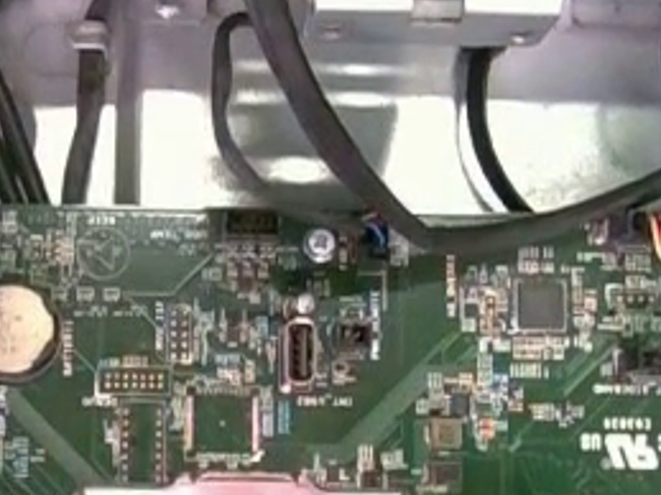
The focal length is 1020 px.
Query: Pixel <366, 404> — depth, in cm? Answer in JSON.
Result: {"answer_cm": 23.4}
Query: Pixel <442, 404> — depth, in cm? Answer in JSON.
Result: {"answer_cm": 23.7}
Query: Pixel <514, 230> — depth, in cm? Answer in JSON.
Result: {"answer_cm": 23.7}
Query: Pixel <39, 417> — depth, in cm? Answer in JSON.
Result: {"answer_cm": 22.2}
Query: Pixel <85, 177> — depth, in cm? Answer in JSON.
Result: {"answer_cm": 25.2}
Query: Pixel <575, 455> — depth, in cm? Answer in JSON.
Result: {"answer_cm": 23.8}
